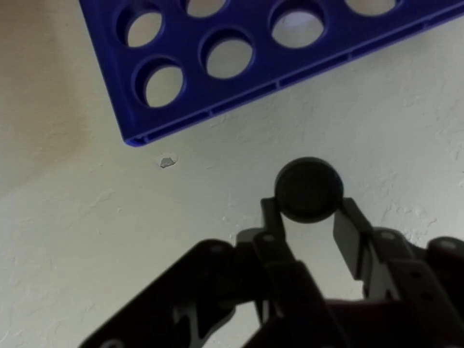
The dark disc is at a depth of 16.6 cm.
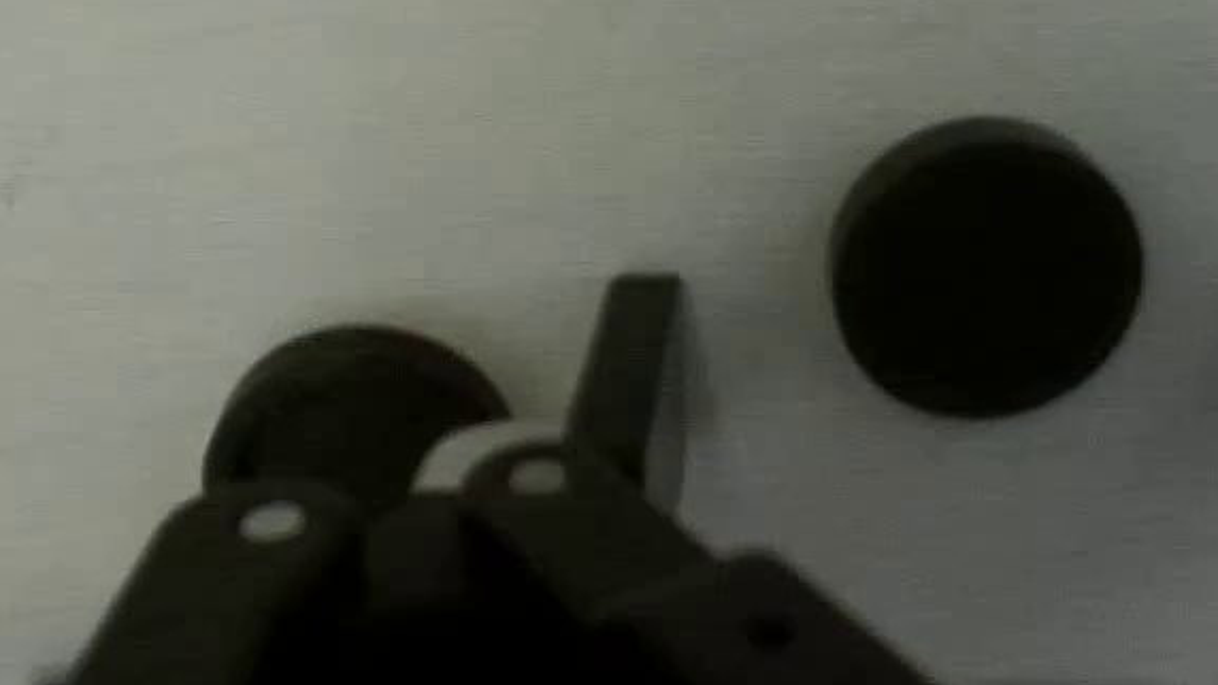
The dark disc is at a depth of 15.3 cm.
